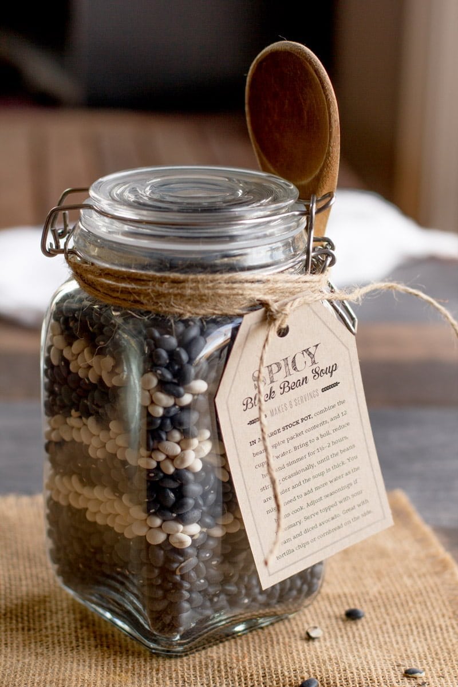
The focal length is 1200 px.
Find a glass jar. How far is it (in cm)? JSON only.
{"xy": [158, 411], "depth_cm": 51.2}
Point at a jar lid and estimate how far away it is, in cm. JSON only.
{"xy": [192, 195], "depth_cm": 54.8}
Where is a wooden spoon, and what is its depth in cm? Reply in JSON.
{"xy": [295, 120], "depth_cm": 56.9}
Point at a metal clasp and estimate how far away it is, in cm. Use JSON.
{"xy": [324, 257], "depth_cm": 56.7}
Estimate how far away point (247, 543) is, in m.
0.545
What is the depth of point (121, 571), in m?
0.556
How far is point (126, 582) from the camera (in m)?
0.555
